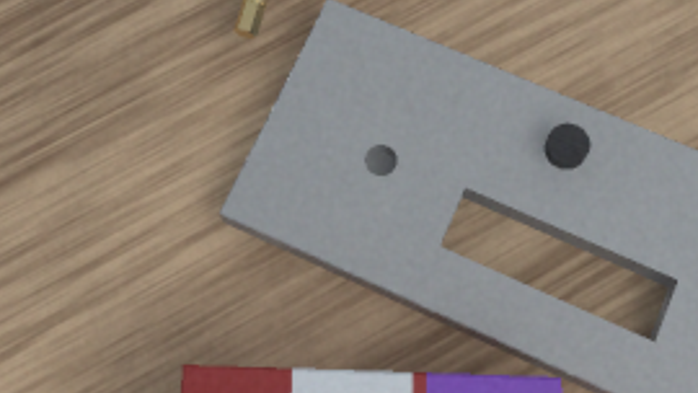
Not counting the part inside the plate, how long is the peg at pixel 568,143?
6 mm
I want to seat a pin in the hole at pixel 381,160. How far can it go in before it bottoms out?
8 mm
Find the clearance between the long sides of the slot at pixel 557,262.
19 mm
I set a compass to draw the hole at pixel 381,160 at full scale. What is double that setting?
10 mm
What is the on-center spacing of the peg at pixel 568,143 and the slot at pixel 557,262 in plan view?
34 mm
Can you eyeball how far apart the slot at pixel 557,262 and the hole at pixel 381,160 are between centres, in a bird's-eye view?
58 mm
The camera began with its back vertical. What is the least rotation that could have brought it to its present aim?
76°
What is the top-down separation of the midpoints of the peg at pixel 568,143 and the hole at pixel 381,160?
54 mm
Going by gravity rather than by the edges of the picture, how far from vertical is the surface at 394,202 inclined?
90°
